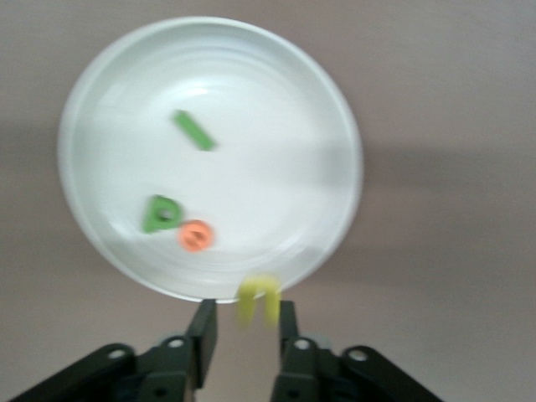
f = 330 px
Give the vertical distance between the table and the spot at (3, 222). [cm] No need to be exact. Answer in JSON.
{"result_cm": 0}
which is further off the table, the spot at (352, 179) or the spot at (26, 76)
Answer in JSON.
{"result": "spot at (352, 179)"}
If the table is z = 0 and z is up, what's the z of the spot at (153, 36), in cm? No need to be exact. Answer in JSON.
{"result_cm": 2}
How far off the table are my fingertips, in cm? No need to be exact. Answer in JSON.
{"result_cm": 10}
